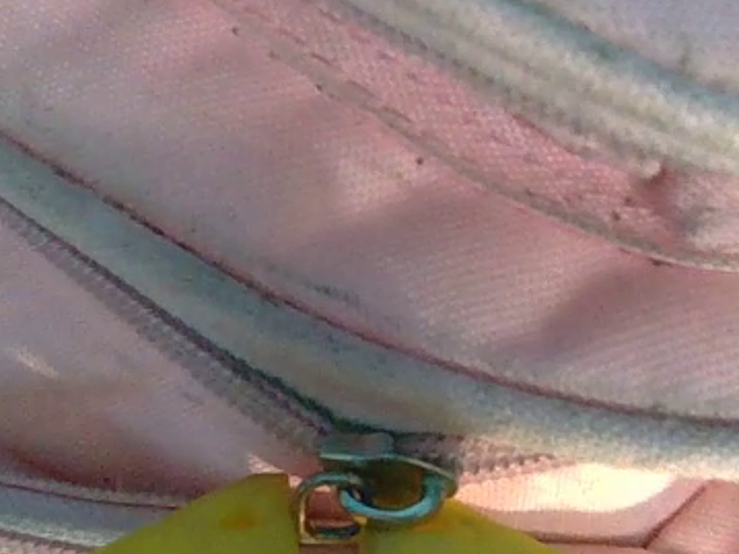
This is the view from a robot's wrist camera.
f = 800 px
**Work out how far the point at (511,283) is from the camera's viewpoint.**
8.2 centimetres.

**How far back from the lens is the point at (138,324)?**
8.6 centimetres.

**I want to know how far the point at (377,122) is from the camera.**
8.2 centimetres.

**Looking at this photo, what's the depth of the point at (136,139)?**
8.2 centimetres.

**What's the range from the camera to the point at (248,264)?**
8.2 centimetres.

